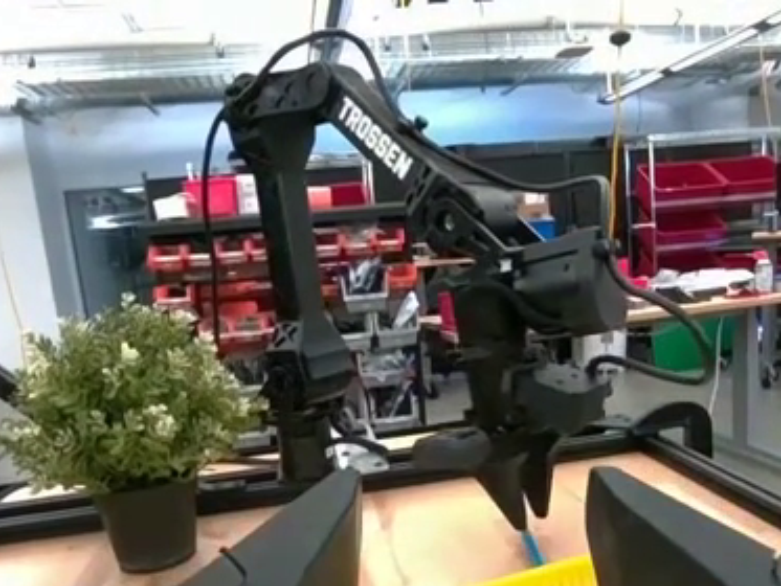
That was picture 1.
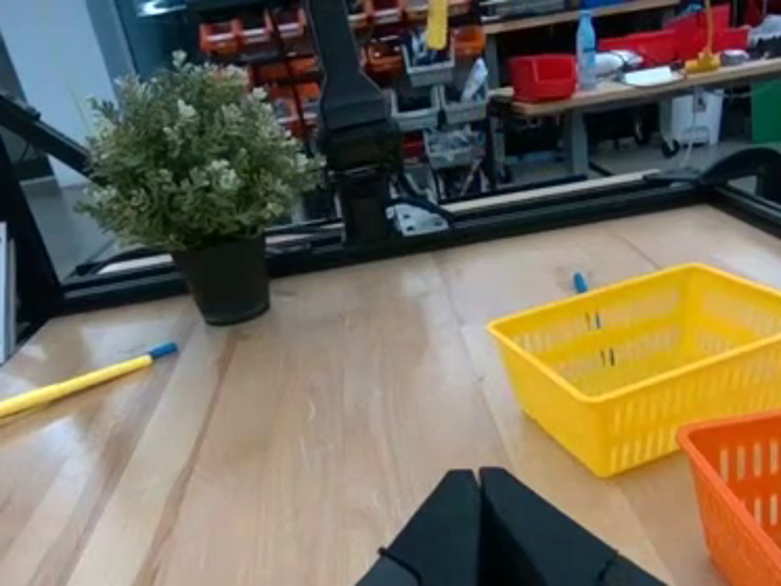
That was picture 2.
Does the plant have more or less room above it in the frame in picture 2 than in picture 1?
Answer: less
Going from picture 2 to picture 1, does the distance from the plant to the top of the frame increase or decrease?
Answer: increase
